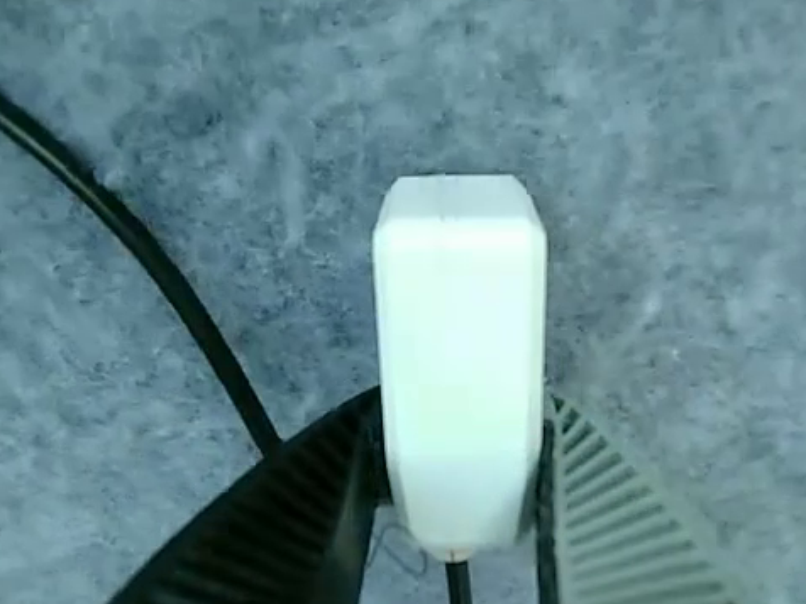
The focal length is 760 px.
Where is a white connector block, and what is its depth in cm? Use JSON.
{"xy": [458, 239], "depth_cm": 9.6}
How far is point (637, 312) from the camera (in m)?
0.13
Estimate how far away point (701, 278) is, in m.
0.13
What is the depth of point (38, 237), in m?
0.13
